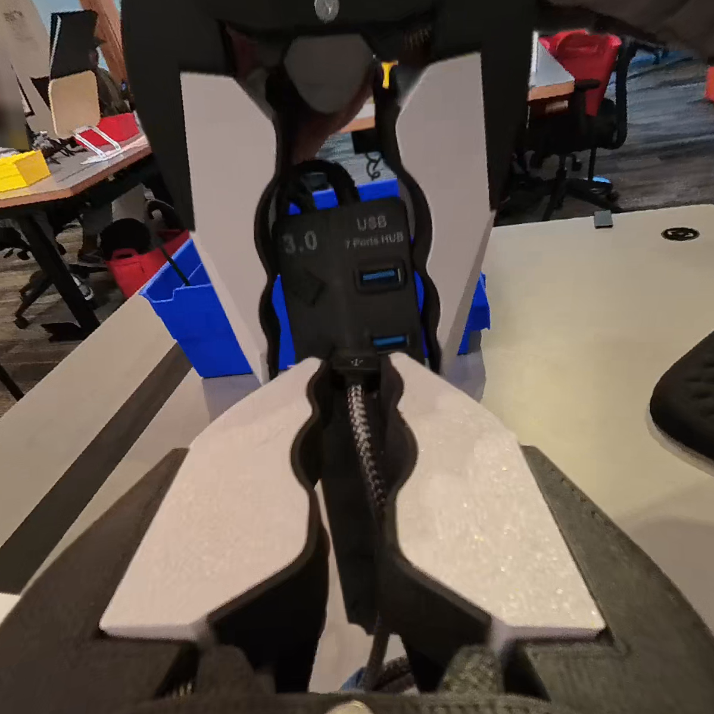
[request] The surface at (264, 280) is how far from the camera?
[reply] Roughly 0.155 meters from the viewpoint.
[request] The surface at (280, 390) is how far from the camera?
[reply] Roughly 0.110 meters from the viewpoint.
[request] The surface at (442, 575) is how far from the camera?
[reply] Roughly 0.066 meters from the viewpoint.
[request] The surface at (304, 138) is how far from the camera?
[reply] Roughly 0.175 meters from the viewpoint.
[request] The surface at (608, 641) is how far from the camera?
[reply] Roughly 0.058 meters from the viewpoint.
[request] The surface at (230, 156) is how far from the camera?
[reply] Roughly 0.138 meters from the viewpoint.
